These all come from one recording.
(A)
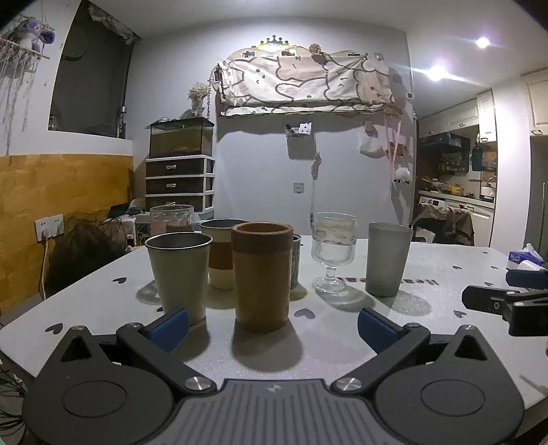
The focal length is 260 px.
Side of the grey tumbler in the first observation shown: right.
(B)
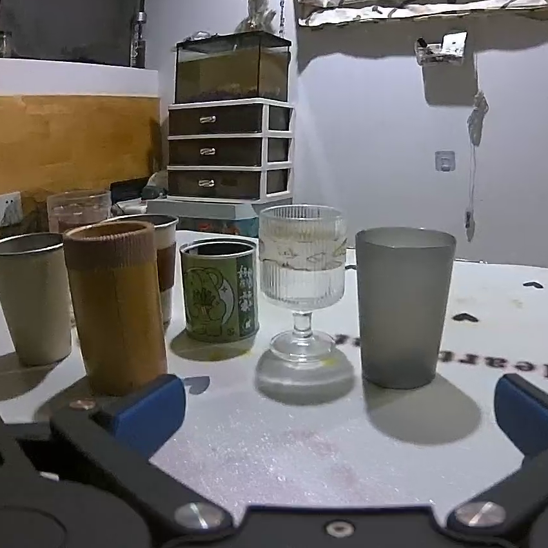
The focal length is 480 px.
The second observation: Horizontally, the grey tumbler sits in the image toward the right.
